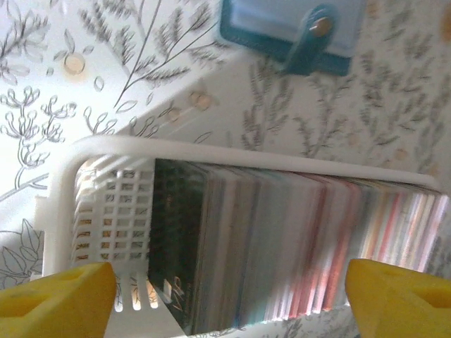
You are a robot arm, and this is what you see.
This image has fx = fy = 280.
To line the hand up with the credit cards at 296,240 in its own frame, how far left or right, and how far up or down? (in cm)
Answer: 3.6 right and 2.6 down
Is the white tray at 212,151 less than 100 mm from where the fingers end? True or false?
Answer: true
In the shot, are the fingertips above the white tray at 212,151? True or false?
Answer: false
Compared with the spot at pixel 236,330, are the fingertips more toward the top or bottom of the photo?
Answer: top
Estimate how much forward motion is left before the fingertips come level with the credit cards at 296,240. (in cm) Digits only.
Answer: 4.8
